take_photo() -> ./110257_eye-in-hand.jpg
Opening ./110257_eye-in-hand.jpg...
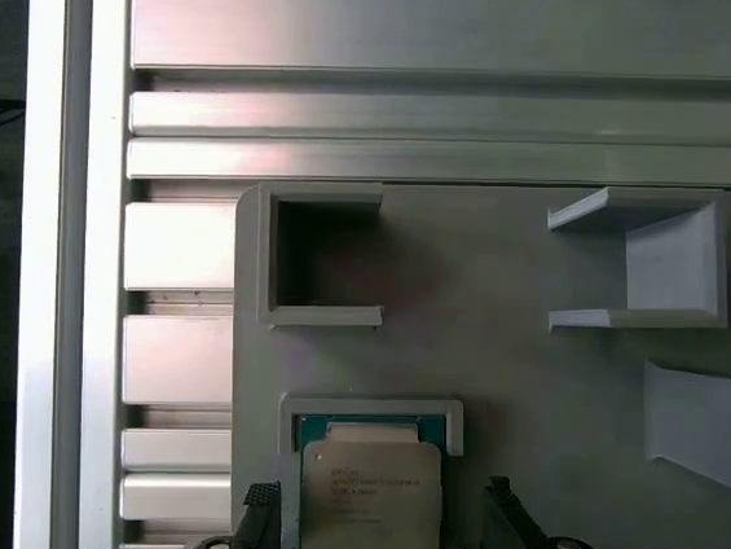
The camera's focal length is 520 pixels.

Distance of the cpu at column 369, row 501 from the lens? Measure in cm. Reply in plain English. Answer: The camera is separated from the cpu at column 369, row 501 by 15.4 cm.
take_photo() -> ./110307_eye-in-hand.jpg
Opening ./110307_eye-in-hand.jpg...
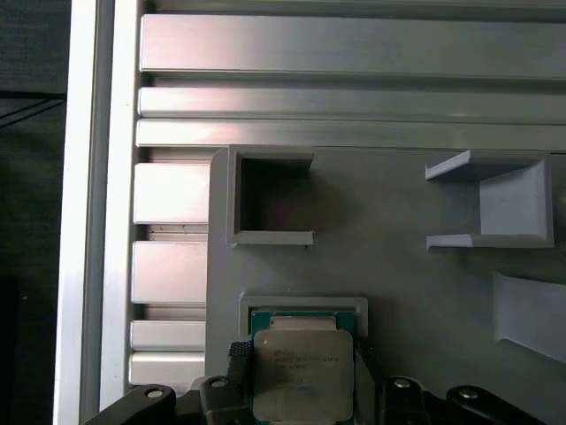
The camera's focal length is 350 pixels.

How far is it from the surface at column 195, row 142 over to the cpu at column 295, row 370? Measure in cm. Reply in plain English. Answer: Straight-line distance, the surface at column 195, row 142 to the cpu at column 295, row 370: 12.0 cm.
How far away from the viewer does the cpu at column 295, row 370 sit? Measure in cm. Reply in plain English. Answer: In camera coordinates, the cpu at column 295, row 370 has a depth of 14.4 cm.
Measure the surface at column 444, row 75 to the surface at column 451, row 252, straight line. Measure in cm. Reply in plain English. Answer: Going straight from the surface at column 444, row 75 to the surface at column 451, row 252 covers 9.4 cm.
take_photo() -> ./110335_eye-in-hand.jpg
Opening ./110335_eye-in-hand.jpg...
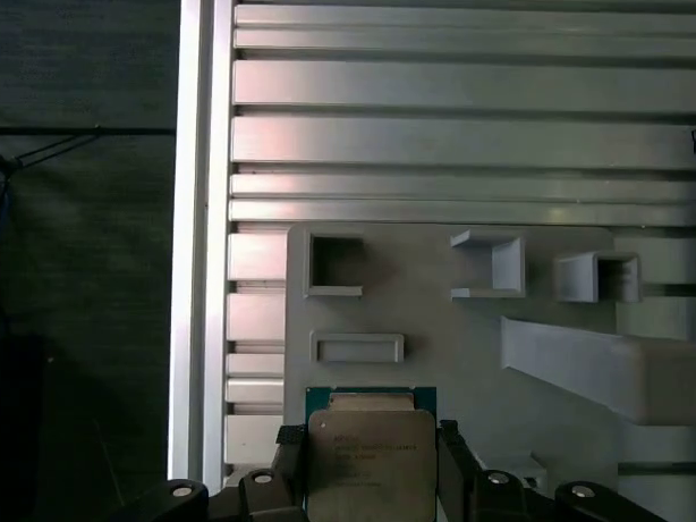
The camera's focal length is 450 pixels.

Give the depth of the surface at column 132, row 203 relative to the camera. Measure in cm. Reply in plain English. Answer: The surface at column 132, row 203 is at a depth of 115.6 cm.
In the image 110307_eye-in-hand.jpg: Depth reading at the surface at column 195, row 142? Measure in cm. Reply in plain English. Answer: From where the picture was taken, the surface at column 195, row 142 is about 18.1 cm away.
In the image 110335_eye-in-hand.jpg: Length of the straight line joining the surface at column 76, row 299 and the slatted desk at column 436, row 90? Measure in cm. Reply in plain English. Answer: Going straight from the surface at column 76, row 299 to the slatted desk at column 436, row 90 covers 113.0 cm.
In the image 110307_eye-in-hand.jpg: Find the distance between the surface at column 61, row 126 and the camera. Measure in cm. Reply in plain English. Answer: The surface at column 61, row 126 lies at roughly 104.7 cm from the camera.
